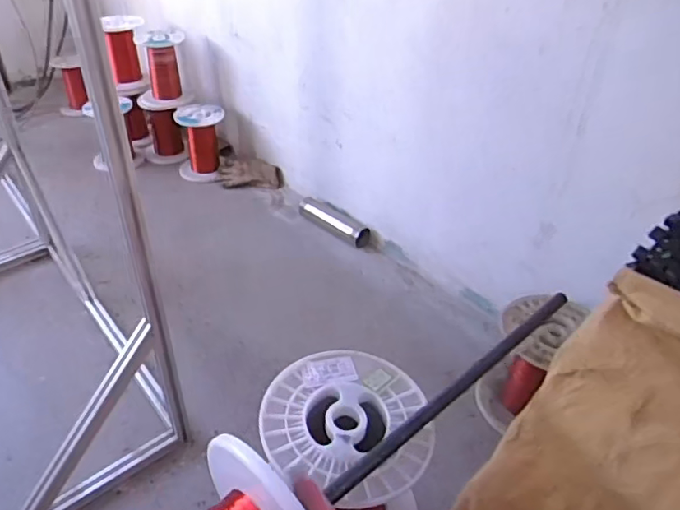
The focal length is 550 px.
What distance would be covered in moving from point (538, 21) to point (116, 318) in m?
1.13

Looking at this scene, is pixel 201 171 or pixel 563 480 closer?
pixel 563 480

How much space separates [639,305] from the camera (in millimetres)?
629

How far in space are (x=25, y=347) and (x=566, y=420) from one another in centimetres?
116.8

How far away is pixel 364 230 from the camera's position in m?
1.58

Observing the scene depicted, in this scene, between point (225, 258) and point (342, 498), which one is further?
point (225, 258)

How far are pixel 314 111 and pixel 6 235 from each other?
3.205 feet

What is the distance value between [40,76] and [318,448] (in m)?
2.23

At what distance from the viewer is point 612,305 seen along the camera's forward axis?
65.8 cm

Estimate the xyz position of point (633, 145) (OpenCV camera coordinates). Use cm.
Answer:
(49.1, -18.9, 98.2)

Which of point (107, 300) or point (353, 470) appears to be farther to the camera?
point (107, 300)

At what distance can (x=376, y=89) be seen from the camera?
1372 mm

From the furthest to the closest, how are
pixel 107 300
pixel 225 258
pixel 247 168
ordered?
1. pixel 247 168
2. pixel 225 258
3. pixel 107 300

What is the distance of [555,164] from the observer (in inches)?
43.49

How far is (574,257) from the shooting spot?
111.2cm

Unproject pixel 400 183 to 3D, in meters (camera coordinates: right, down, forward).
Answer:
(0.147, -0.185, 1.433)

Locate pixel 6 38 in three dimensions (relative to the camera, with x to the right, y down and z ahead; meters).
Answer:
(-1.438, -0.933, 2.218)

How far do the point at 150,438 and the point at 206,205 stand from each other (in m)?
0.85

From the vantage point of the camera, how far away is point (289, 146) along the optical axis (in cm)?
169.7

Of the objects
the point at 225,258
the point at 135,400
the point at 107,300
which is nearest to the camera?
the point at 135,400

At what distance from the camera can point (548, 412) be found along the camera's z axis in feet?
2.26

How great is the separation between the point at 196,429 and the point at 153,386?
143 mm

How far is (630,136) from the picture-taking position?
0.98m
